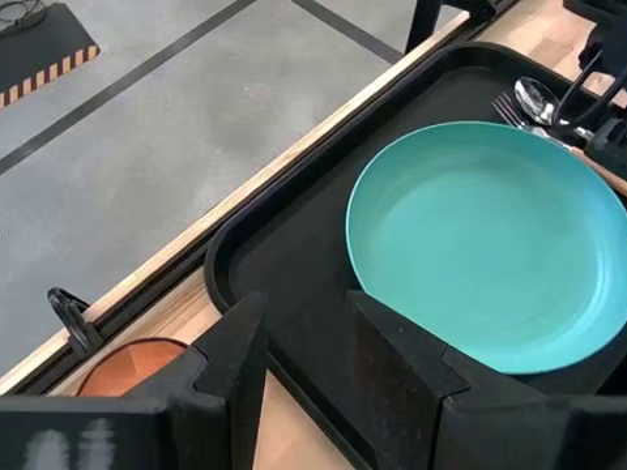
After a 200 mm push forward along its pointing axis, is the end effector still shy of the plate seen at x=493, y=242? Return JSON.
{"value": true}
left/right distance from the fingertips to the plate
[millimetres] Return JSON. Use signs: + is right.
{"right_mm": 204}
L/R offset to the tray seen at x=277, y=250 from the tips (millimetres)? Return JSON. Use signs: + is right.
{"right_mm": -7}
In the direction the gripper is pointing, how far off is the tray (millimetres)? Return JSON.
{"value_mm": 312}
